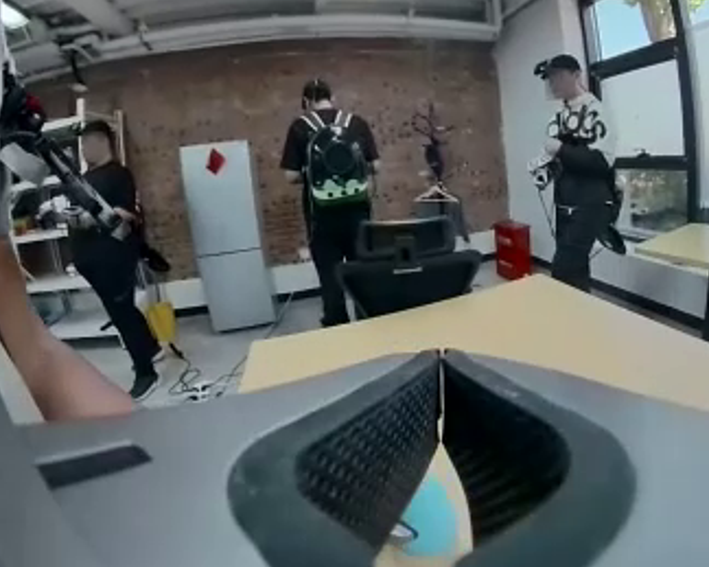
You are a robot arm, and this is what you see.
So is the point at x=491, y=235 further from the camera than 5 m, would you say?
no

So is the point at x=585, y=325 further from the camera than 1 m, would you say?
no

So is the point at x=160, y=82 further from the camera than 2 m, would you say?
yes

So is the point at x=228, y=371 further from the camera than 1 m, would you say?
yes

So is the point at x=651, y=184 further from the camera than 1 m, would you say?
yes

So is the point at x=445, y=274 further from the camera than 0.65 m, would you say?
yes

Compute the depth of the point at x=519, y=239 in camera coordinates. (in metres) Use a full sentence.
Along the camera's viewing axis, the point at x=519, y=239 is 2.93 m out.

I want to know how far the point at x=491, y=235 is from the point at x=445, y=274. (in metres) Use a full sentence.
Between the point at x=491, y=235 and the point at x=445, y=274, the distance is 2.87 m.

